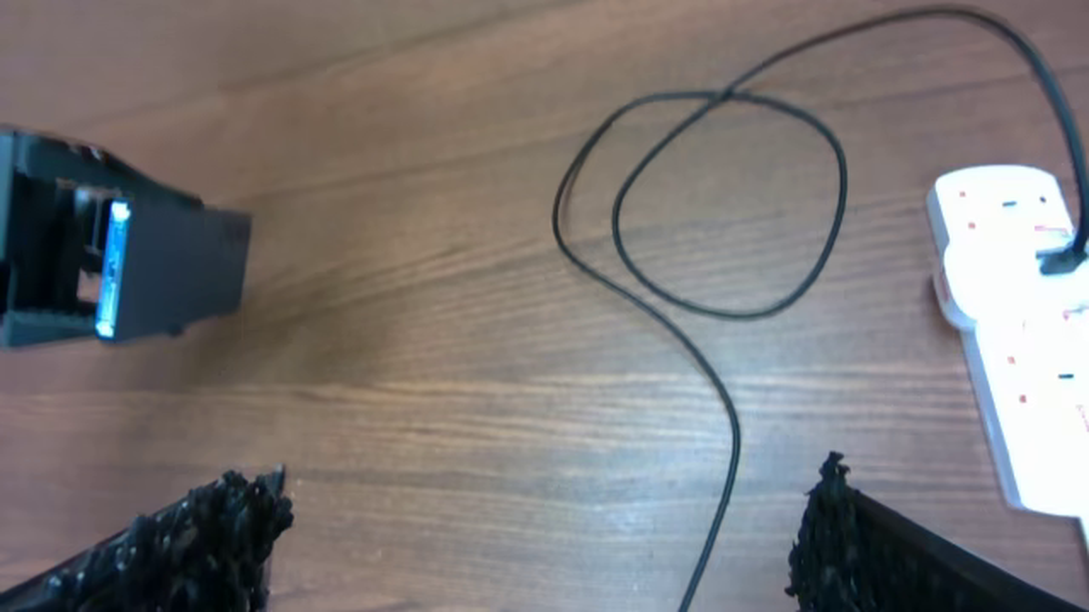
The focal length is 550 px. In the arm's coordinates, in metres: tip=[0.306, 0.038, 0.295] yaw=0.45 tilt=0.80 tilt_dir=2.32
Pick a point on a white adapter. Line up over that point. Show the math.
White adapter: pixel (1014, 308)
Going straight down, the gripper lands at: (675, 496)
Error right in the picture ≈ 0.191 m
Error up in the picture ≈ 0.097 m
Picture right, in the arm's axes = (cos(yaw), sin(yaw)) = (cos(0.45), sin(0.45)) = (0.900, 0.435)
Picture up, in the arm's axes = (-sin(yaw), cos(yaw)) = (-0.435, 0.900)
Move = error right × picture right + error up × picture up = 0.191 × (0.900, 0.435) + 0.097 × (-0.435, 0.900) = (0.130, 0.170) m
New position = tip + move = (0.306, 0.038) + (0.130, 0.170) = (0.436, 0.208) m
Distance to move = √(0.130² + 0.170²) = 0.214 m
Lined up before the move (within 0.02 m)? 0.214 ≥ 0.02, so no
